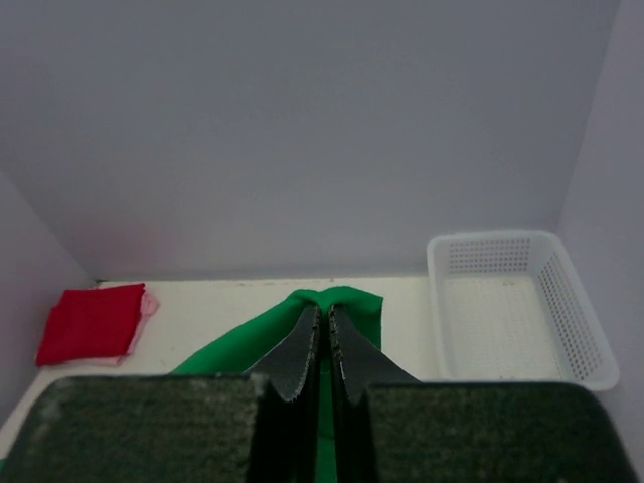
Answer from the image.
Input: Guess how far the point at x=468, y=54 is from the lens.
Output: Relative to the camera, the point at x=468, y=54 sits at a depth of 61.1 centimeters.
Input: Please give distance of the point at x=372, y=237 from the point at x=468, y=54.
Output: The segment joining the point at x=372, y=237 and the point at x=468, y=54 has a length of 41.1 centimeters.
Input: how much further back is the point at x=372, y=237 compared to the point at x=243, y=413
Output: Along the optical axis, the point at x=372, y=237 is offset behind the point at x=243, y=413 by 85.6 centimeters.
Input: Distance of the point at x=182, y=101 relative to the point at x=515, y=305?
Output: The actual distance between the point at x=515, y=305 and the point at x=182, y=101 is close to 76.7 centimeters.
